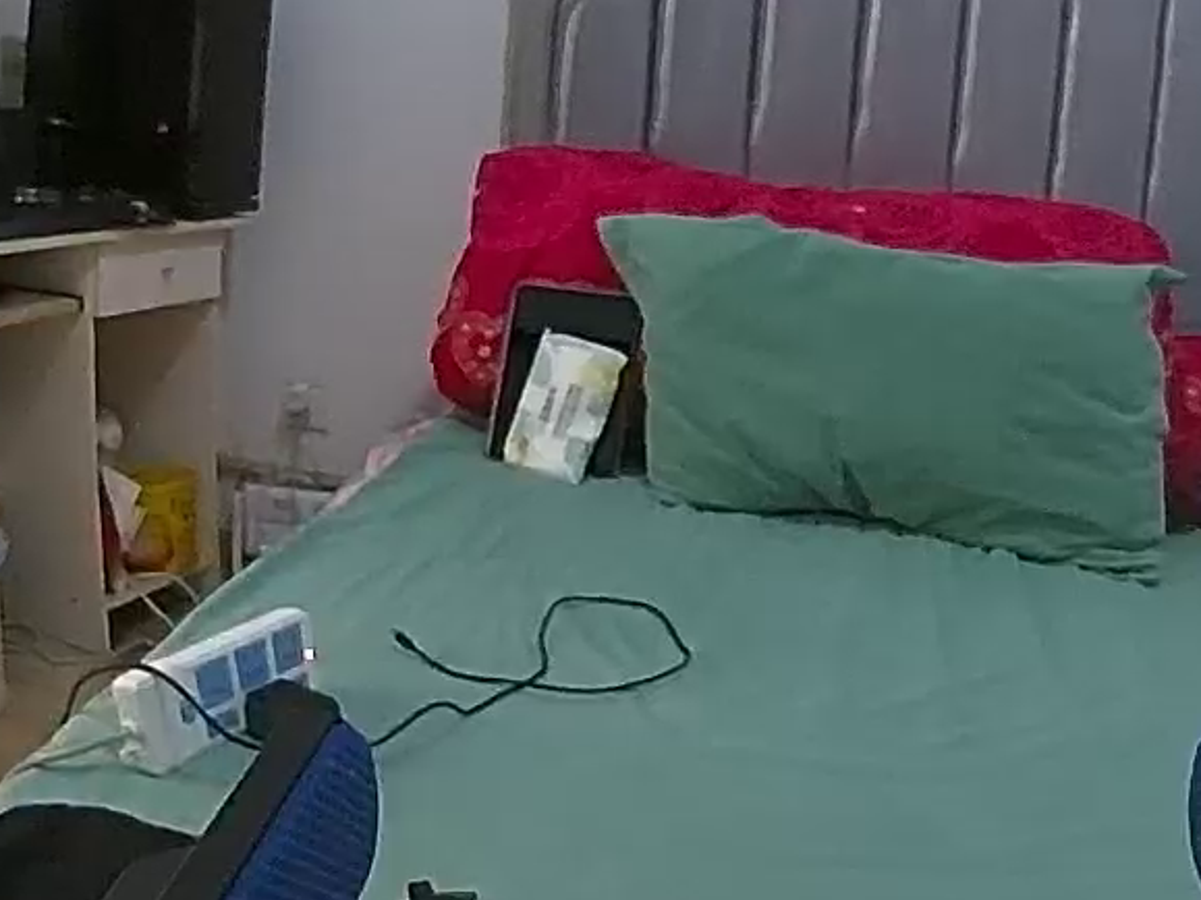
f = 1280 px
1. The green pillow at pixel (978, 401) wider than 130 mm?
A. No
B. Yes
B.
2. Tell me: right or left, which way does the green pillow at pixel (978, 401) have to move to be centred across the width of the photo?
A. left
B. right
A.
